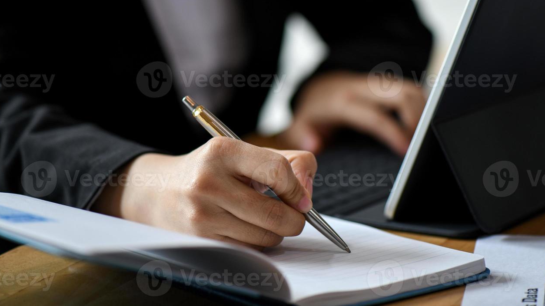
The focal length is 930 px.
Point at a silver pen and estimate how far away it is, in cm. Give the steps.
Pixel: (259, 186)
Endpoints: (184, 97), (350, 251)
Apparent size = √((350 - 184)² + (251 - 97)²) = 226 px
Actual size ≈ 12.3 cm
Distance = focal length · actual size / apparent size = 930 · 12.3 / 226 = 50.6 cm
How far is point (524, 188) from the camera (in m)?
0.543
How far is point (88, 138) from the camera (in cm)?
56.1
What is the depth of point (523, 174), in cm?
54.4
